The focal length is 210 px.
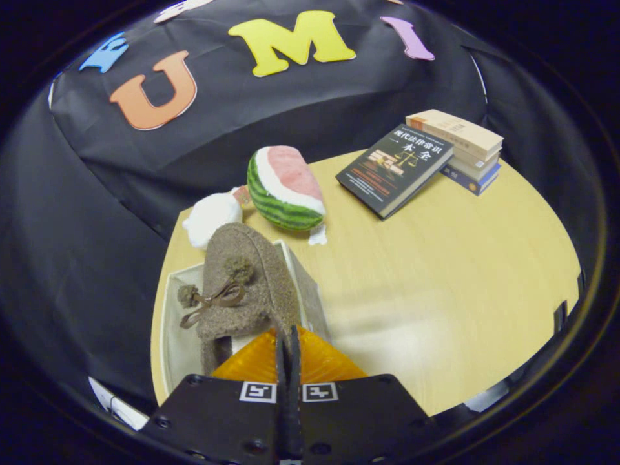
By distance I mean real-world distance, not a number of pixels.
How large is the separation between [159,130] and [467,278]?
3.161ft

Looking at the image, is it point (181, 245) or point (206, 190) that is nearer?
point (181, 245)

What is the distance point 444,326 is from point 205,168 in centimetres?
84.3

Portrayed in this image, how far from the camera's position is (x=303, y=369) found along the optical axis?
0.269 ft

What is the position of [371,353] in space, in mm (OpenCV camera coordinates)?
(98, 212, 258)

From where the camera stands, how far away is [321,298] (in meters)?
0.347

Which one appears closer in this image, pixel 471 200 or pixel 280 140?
pixel 471 200

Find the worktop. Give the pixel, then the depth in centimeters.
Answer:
(445, 278), 30.2 centimeters

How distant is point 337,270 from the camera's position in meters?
0.379

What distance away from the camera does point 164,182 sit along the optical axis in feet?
2.120

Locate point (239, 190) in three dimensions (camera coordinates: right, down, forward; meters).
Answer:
(-0.171, -0.118, 0.483)

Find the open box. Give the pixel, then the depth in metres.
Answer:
(175, 336), 0.204 metres

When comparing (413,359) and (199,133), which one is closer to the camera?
(413,359)

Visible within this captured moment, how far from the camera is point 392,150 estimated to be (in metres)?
0.448

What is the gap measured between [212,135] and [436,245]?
0.725 metres

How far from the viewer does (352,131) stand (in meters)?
0.651

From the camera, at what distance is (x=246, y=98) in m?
0.494

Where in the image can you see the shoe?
(245,284)

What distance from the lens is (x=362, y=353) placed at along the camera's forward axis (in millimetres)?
261

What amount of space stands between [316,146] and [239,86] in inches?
14.47
